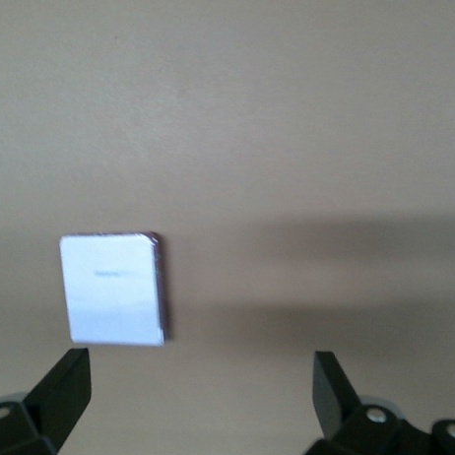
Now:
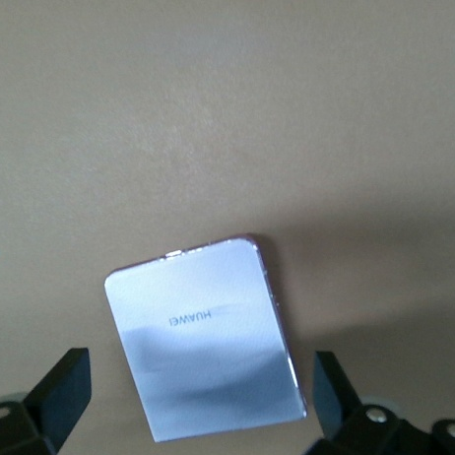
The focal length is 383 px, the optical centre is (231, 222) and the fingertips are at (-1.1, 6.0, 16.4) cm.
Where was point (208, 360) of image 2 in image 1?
[112, 300]
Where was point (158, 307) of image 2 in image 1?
[89, 263]
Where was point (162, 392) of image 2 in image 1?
[82, 312]
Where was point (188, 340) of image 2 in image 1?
[103, 286]
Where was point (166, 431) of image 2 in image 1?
[80, 335]
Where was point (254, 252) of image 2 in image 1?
[149, 245]
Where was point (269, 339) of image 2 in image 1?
[148, 295]
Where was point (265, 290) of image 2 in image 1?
[151, 268]
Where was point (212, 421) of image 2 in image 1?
[107, 334]
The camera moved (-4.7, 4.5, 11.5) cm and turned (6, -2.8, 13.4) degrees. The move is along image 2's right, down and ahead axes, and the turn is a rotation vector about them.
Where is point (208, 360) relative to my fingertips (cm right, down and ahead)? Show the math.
Same point in image 1: (112, 300)
Lens distortion: small
Without the rotation = (112, 300) rotated by (-6, 2.8, -13.4) degrees = (155, 365)
Shift in x = 155 − 208 = -53 px
Pixels from centre = 155 − 231 = -76 px
Depth = (focal length × move right − pixels from centre × move ahead) / shift = (383 × (-4.7) − (-76) × 11.5) / (-53) = (-1800.1 − (-874)) / (-53) = -926.1 / (-53) = 17.5 cm
Right of the camera = (x − centre x) × depth / focal length = (208 − 231) × 17.5 / 383 = -1.1 cm
Down from the camera = (y − centre y) × depth / focal length = (360 − 222) × 17.5 / 383 = 6.3 cm
Offset = (right, down, depth) − fingertips = (-1.1, 6.3, 17.5) − (-1.1, 6.0, 16.4) = (0.0, 0.3, 1.1) cm
Between the fingers? maybe
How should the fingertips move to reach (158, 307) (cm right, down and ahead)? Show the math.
Same point in image 1: (89, 263)
Lens distortion: small
Without the rotation = (89, 263) rotated by (-6, 2.8, -13.4) degrees = (125, 333)
Shift in x = 125 − 158 = -33 px
Pixels from centre = 125 − 231 = -106 px
Depth = (focal length × move right − pixels from centre × move ahead) / shift = (383 × (-4.7) − (-106) × 11.5) / (-33) = (-1800.1 − (-1219)) / (-33) = -581.1 / (-33) = 17.6 cm
Right of the camera = (x − centre x) × depth / focal length = (158 − 231) × 17.6 / 383 = -3.4 cm
Down from the camera = (y − centre y) × depth / focal length = (307 − 222) × 17.6 / 383 = 3.9 cm
Offset = (right, down, depth) − fingertips = (-3.4, 3.9, 17.6) − (-1.1, 6.0, 16.4) = (-2.3, -2.1, 1.2) cm
Between the fingers? no
